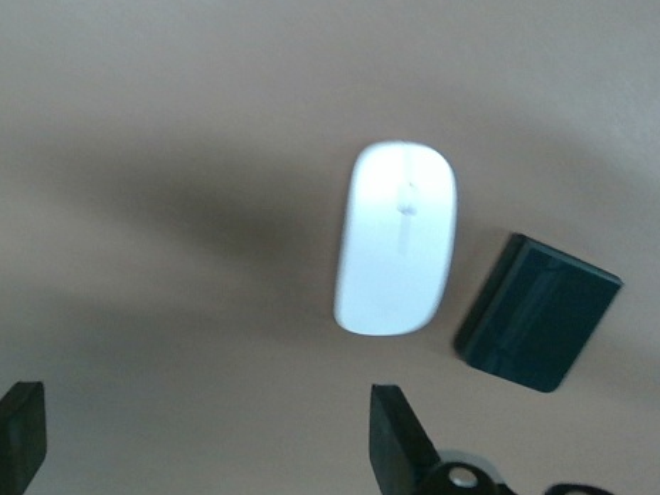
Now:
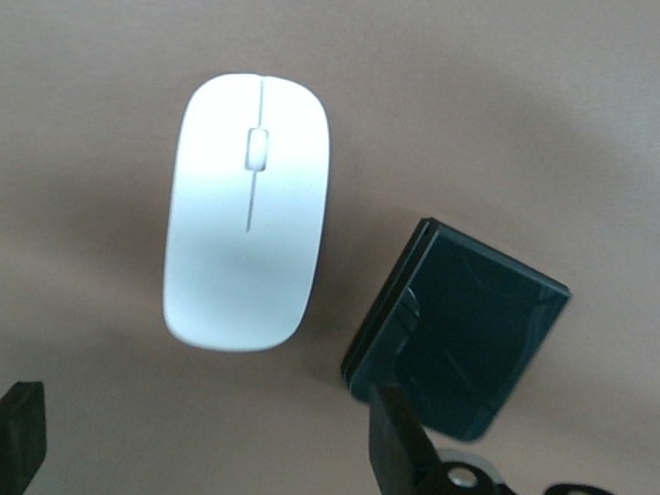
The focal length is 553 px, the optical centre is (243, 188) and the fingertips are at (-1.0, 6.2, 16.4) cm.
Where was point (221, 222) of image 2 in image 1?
[380, 248]
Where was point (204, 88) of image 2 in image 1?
[365, 156]
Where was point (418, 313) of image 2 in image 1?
[514, 302]
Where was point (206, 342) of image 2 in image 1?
[366, 330]
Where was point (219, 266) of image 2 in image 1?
[378, 279]
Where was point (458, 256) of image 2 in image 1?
[541, 260]
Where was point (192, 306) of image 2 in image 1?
[358, 307]
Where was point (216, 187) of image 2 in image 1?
[377, 224]
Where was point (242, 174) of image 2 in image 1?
[395, 215]
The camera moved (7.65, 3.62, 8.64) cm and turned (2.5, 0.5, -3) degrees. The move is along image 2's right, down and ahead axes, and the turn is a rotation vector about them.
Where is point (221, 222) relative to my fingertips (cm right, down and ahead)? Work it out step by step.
Match in image 1: (380, 248)
Lens distortion: small
With the camera's turn undone = (380, 248) rotated by (-2.5, -0.5, 3) degrees = (372, 279)
Disparity in x = 372 - 221 = 151 px
Pixels from centre = 372 - 243 = 129 px
Depth = (focal length * move right - pixels from centre * move ahead) / disparity = (553 * 7.65 - 129 * 8.64) / 151 = (4230.45 - 1114.56) / 151 = 3115.89 / 151 = 20.6 cm
Right of the camera = (x - centre x) * depth / focal length = (221 - 243) * 20.6 / 553 = -0.8 cm
Down from the camera = (y - centre y) * depth / focal length = (222 - 188) * 20.6 / 553 = 1.3 cm
From the fingertips = (right, down, depth) - fingertips = (-0.8, 1.3, 20.6) - (-1.0, 6.2, 16.4) = (0.2, -4.9, 4.2) cm
Would the fingertips close on that exact spot? no
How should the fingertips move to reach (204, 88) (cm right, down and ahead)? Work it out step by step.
Match in image 1: (365, 156)
Lens distortion: small
With the camera's turn undone = (365, 156) rotated by (-2.5, -0.5, 3) degrees = (361, 186)
Disparity in x = 361 - 204 = 157 px
Pixels from centre = 361 - 243 = 118 px
Depth = (focal length * move right - pixels from centre * move ahead) / disparity = (553 * 7.65 - 118 * 8.64) / 157 = (4230.45 - 1019.52) / 157 = 3210.93 / 157 = 20.5 cm
Right of the camera = (x - centre x) * depth / focal length = (204 - 243) * 20.5 / 553 = -1.4 cm
Down from the camera = (y - centre y) * depth / focal length = (88 - 188) * 20.5 / 553 = -3.7 cm
From the fingertips = (right, down, depth) - fingertips = (-1.4, -3.7, 20.5) - (-1.0, 6.2, 16.4) = (-0.4, -9.9, 4.1) cm
Would the fingertips close on that exact spot? no
